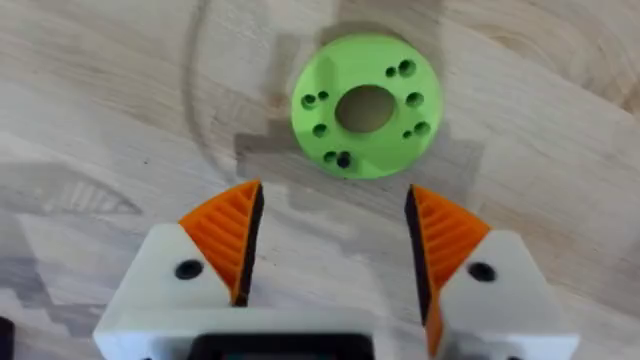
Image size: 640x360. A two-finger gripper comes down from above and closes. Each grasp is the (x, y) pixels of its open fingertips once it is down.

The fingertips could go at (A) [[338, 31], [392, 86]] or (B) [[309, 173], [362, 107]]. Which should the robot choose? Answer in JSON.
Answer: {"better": "B", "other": "finger_hits_object"}

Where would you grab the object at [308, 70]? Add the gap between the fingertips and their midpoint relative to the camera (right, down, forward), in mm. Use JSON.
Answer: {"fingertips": [[356, 2], [361, 111]], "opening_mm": 62, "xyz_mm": [21, -67, 216]}

